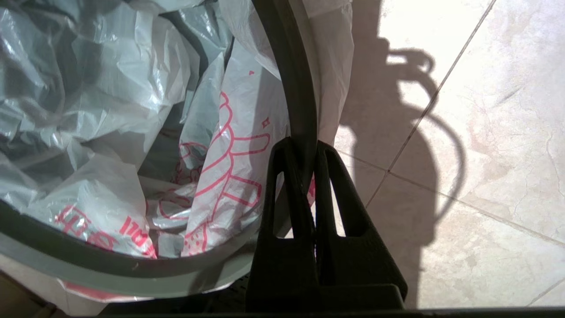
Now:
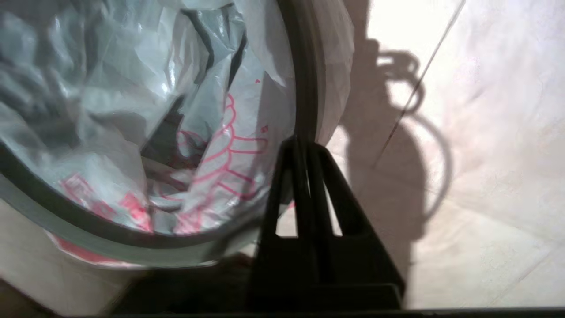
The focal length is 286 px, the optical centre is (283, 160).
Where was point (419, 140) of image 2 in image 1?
[440, 142]
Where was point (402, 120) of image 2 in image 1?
[422, 122]
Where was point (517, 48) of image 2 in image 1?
[562, 41]
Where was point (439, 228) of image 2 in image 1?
[458, 236]
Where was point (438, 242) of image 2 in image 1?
[457, 252]
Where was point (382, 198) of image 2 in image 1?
[397, 204]
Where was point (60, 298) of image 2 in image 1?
[63, 294]
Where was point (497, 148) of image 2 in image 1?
[529, 153]
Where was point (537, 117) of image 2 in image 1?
out of view
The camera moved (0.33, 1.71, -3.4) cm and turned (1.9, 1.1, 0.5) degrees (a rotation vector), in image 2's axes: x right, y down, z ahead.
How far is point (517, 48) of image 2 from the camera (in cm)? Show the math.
Match in image 1: (562, 41)
Lens distortion: small
With the camera's turn undone = (562, 41) rotated by (-1.9, -1.1, -0.5) degrees = (547, 52)
Parallax in x = 547 - 517 = 30 px
Pixels from centre = 547 - 283 = 264 px
Depth = (focal length · move right - pixels from centre · move ahead) / parallax = (286 · 0.33 - 264 · (-3.4)) / 30 = (94.38 - (-897.6)) / 30 = 991.98 / 30 = 33.1 cm
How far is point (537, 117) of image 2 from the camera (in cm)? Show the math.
Match in image 1: out of view, so can't triangulate
Depth by eye ≈ 36.0 cm
